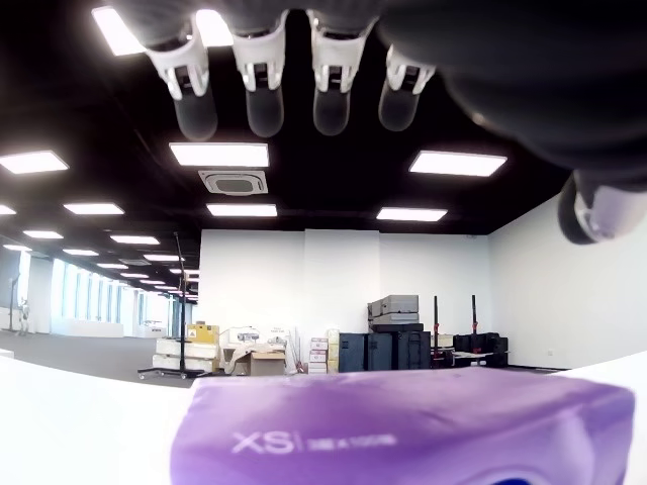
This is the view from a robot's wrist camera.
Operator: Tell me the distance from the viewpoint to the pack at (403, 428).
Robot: 7.6 centimeters
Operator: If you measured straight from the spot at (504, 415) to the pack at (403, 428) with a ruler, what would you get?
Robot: 2.6 centimeters
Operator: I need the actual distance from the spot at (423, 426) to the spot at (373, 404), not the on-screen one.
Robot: 1.6 centimeters
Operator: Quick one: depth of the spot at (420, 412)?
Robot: 8.4 centimeters
